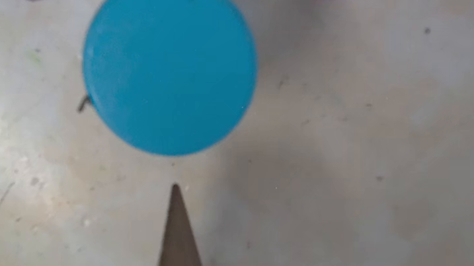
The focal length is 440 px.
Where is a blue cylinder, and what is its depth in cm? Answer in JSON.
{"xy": [170, 62], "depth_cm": 7.3}
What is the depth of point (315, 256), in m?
0.12
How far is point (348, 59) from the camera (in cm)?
10.4
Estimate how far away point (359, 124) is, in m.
0.11
